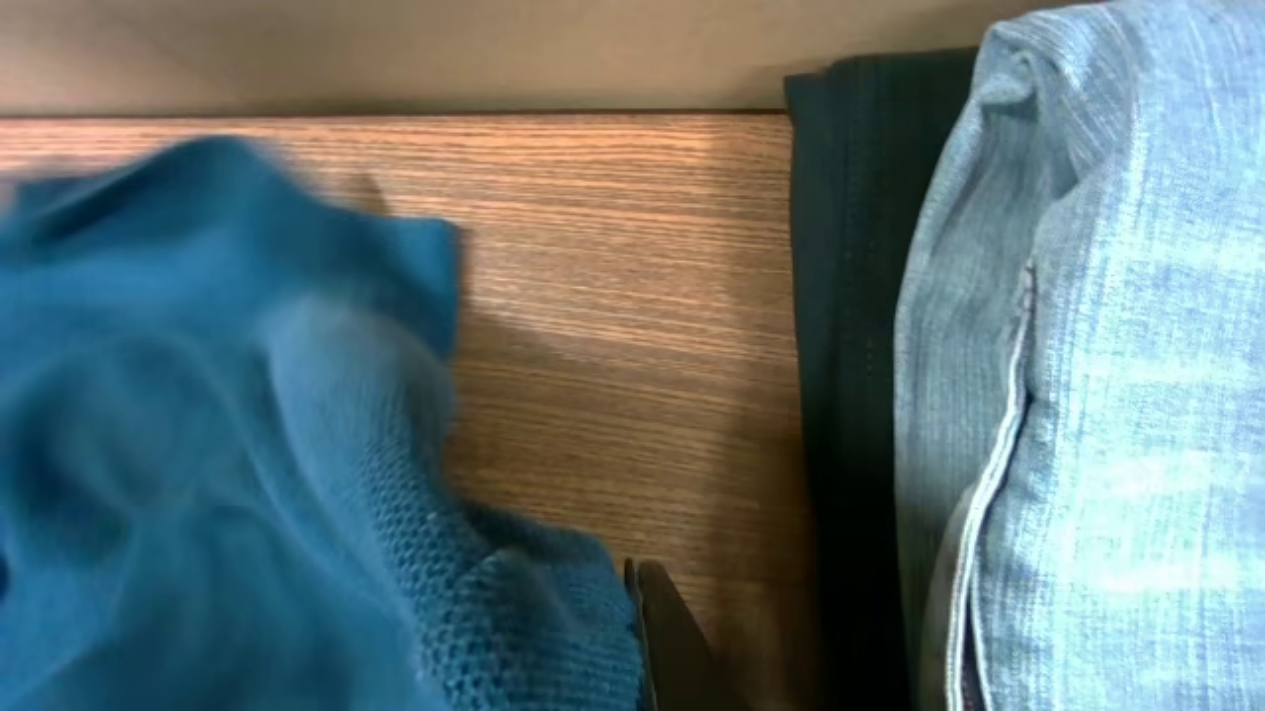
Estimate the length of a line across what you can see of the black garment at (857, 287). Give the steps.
Physical size ≈ 17.8 cm
Endpoints: (824, 629), (881, 55)
Apparent size = √((881 - 824)² + (629 - 55)²) = 577 px
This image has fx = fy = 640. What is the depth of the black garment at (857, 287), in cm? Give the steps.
Depth = focal length · physical size / apparent size = 640 · 17.8 / 577 = 19.7 cm
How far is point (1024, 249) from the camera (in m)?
0.165
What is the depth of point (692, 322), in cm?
23.1
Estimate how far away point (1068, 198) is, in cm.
13.7
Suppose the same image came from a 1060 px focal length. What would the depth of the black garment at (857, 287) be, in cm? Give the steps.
Depth = focal length · physical size / apparent size = 1060 · 17.8 / 577 = 32.7 cm
